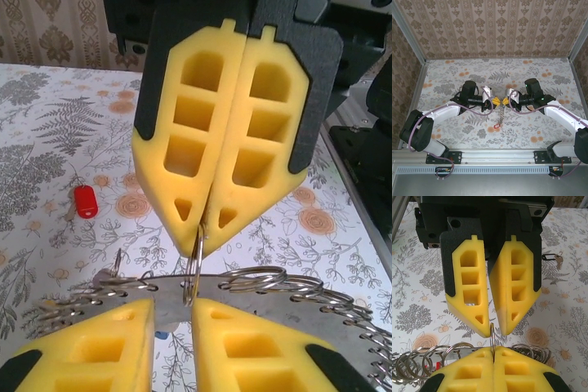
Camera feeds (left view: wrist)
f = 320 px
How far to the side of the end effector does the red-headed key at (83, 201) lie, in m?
Left 0.093 m
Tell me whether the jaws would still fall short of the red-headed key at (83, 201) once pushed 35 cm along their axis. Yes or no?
No
